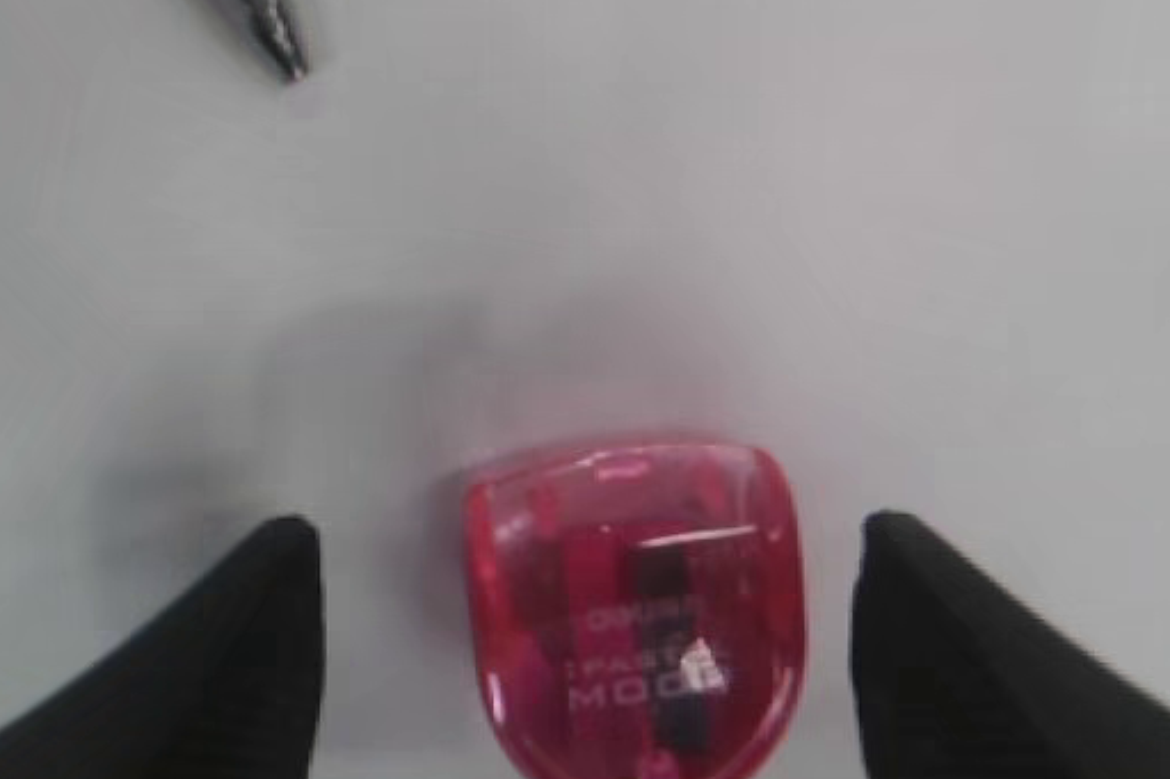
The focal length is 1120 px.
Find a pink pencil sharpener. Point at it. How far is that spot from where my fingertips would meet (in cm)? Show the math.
Where the fingertips would meet: pixel (590, 596), depth ~ 12.0 cm
Pink pencil sharpener: pixel (631, 567), depth ~ 11.6 cm
Forward = object depth - fingertip depth = 11.6 - 12.0 = -0.4 cm
Right of the fingertips ~ 0.4 cm
Down from the fingertips ~ -0.4 cm
Distance = sqrt(forward**2 + right**2 + down**2) = sqrt((-0.4)**2 + 0.4**2 + (-0.4)**2) = 0.7 cm
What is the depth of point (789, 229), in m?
0.13
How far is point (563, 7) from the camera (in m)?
0.12
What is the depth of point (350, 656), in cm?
13.3
